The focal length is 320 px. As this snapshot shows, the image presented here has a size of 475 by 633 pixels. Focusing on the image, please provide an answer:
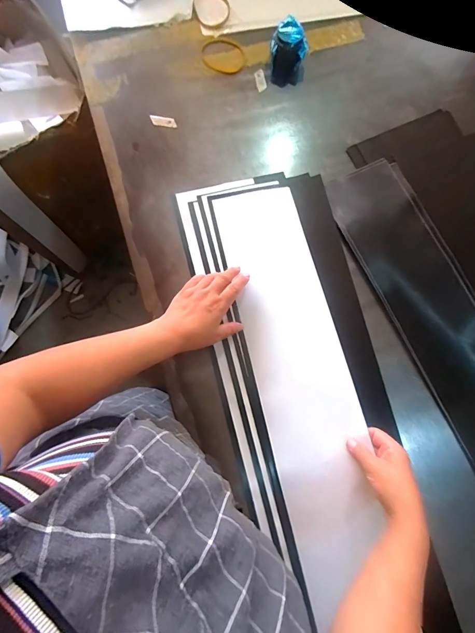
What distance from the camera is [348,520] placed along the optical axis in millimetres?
457

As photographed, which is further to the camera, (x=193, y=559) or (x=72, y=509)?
(x=193, y=559)

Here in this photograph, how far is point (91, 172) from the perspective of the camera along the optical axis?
101.1cm

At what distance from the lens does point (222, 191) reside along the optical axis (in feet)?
1.847

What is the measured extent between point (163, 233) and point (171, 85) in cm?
30.5

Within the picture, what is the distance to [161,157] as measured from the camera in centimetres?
58.1

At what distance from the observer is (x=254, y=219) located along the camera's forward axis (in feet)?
1.825

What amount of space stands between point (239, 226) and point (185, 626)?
0.501 metres

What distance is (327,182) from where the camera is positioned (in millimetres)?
573

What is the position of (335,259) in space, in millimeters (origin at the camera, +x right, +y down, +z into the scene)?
(173, -102, 566)

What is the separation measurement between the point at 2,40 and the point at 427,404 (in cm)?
156.9

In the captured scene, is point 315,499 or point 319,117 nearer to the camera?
point 315,499

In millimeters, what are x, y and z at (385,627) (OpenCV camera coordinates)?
(142, 301, 308)

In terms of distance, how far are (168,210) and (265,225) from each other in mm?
172

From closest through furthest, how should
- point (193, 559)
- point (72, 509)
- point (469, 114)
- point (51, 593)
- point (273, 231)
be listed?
point (51, 593), point (72, 509), point (193, 559), point (273, 231), point (469, 114)

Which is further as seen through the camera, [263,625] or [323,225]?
[323,225]

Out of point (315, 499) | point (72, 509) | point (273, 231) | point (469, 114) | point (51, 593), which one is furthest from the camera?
point (469, 114)

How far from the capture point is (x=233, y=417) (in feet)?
1.644

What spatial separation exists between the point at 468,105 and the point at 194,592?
866 mm

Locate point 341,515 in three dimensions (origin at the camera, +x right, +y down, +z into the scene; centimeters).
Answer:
(15.0, 28.8, 46.1)

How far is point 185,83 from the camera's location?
607 mm

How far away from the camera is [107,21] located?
24.30 inches

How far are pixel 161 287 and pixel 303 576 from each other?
18.57 inches
